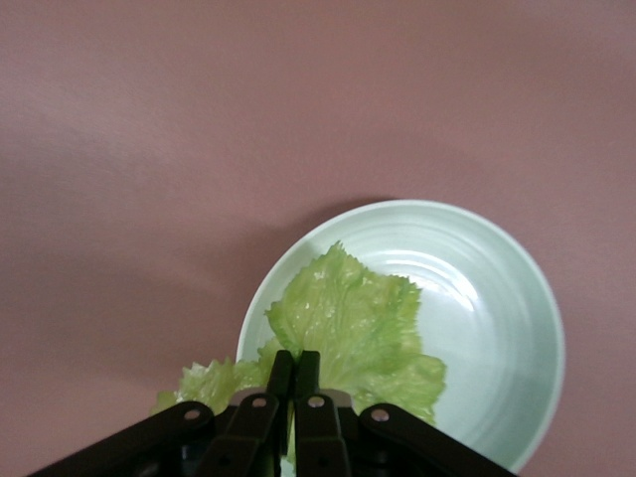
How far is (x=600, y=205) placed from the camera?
25.7 centimetres

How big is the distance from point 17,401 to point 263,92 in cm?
23.7

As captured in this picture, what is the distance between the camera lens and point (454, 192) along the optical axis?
246mm

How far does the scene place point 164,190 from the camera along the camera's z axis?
0.749 ft

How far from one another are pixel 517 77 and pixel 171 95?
0.706 feet

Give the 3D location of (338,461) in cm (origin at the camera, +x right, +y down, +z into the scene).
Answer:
(0.4, 5.0, 8.8)

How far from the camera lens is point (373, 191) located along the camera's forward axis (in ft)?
0.79

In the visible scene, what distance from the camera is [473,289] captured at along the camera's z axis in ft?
0.79

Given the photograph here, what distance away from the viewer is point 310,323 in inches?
6.93

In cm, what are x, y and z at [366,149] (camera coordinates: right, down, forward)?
(2.8, -5.8, 23.8)

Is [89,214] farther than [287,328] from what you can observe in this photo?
Yes

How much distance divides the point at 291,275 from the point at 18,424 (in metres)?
0.19

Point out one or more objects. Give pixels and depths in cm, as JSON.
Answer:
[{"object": "leaf", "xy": [350, 333], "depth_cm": 18.3}]

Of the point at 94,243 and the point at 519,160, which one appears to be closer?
the point at 94,243

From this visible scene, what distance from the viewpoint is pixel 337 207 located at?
0.24m

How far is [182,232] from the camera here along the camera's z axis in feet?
0.76

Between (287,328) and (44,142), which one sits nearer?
(287,328)

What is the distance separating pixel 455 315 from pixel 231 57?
0.21 metres
